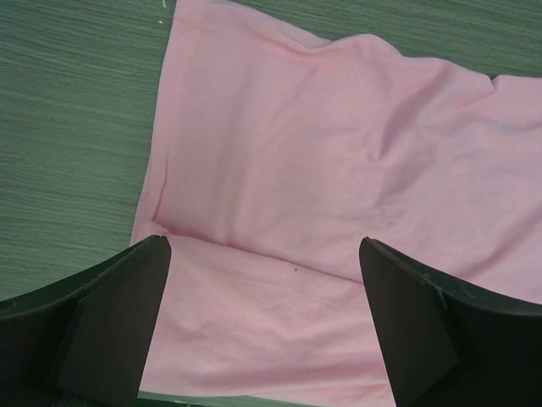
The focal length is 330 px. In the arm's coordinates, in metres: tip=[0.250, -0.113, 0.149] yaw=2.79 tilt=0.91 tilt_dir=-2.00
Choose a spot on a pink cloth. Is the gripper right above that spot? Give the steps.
Pink cloth: pixel (301, 144)
Going straight down, the gripper lands at: (249, 232)
Offset right in the picture ~ 0.045 m
Offset up in the picture ~ 0.075 m
Picture right, in the arm's axes = (cos(yaw), sin(yaw)) = (cos(2.79), sin(2.79)) = (-0.939, 0.344)
Picture up, in the arm's axes = (-sin(yaw), cos(yaw)) = (-0.344, -0.939)
Move = offset right * picture right + offset up * picture up = 0.045 * (-0.939, 0.344) + 0.075 * (-0.344, -0.939) = (-0.068, -0.055) m
Target = tip + move = (0.250, -0.113) + (-0.068, -0.055) = (0.182, -0.168) m
Distance to move = sqrt((-0.068)**2 + (-0.055)**2) = 0.087 m
Lined up (within 0.02 m)? 0.087 >= 0.02, so no
